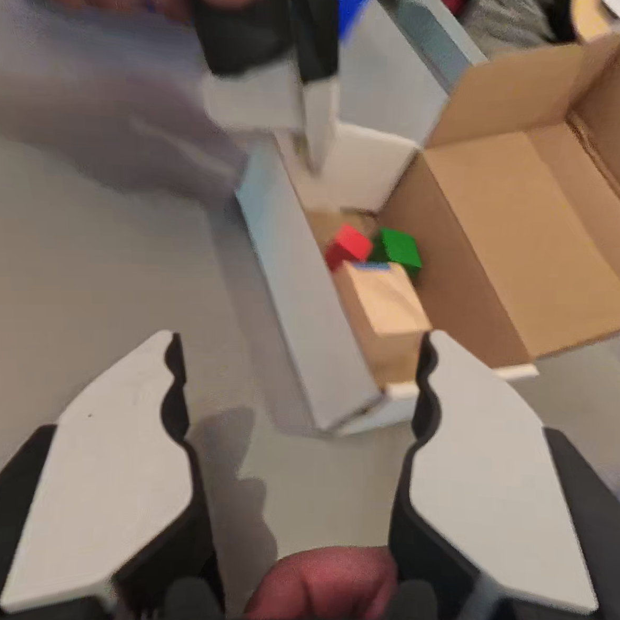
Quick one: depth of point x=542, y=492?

About 2.8 inches.

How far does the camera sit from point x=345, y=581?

Estimated at 3.5 inches.

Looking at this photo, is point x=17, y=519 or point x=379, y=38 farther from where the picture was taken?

I think point x=379, y=38.

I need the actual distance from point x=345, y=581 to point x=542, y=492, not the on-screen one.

Looks like 1.9 inches.

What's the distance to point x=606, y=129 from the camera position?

10.4 inches, roughly.

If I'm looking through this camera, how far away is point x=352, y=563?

Depth: 3.6 inches.

